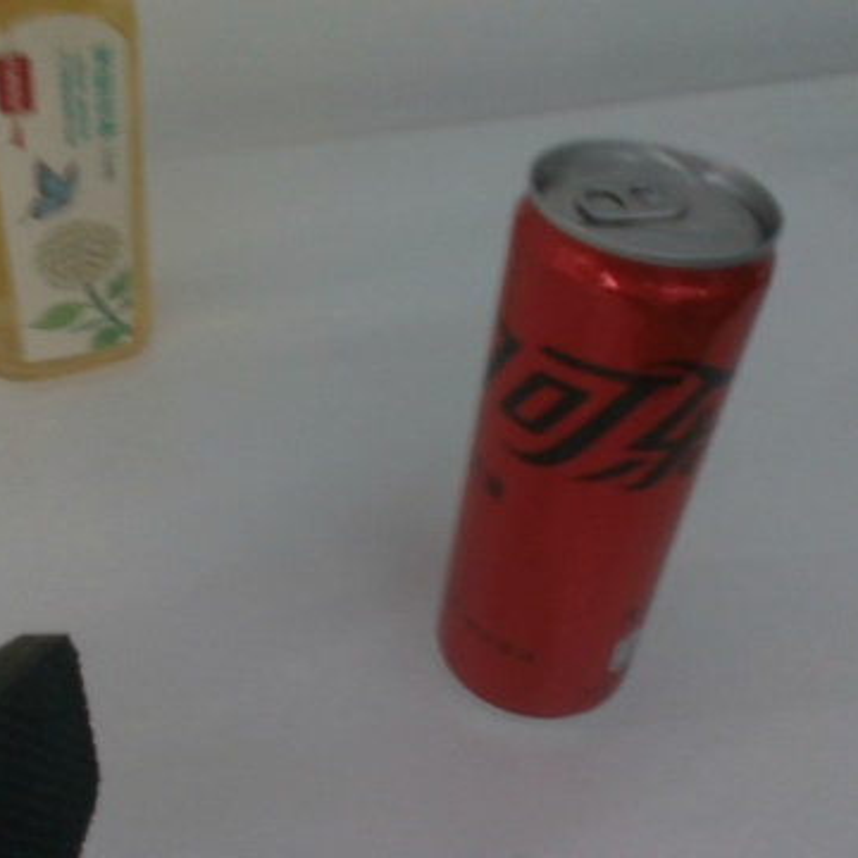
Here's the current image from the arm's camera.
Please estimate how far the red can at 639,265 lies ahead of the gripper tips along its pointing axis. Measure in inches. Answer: That'd be 4.2 inches.
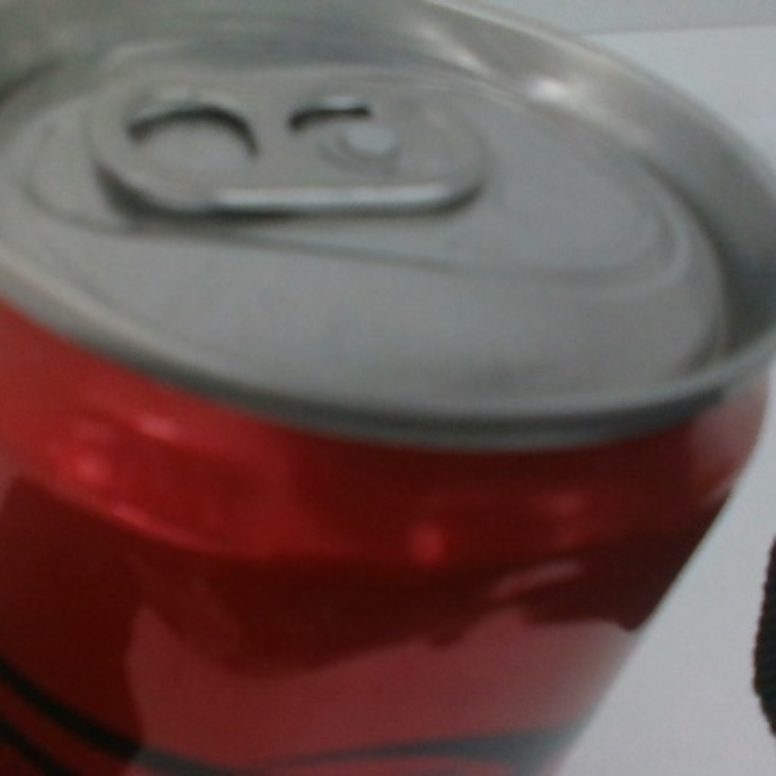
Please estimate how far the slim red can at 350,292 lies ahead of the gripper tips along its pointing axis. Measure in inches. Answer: That'd be 8.3 inches.
